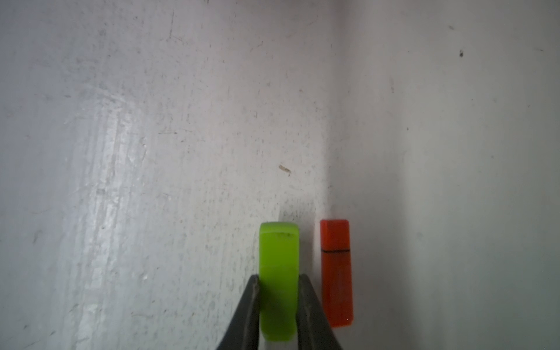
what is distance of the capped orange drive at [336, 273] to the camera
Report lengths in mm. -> 114 millimetres
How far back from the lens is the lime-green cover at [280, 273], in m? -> 0.089 metres
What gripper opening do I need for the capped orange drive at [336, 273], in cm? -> 1.8 centimetres
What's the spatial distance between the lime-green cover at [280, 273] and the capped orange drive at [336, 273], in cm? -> 4.3 centimetres
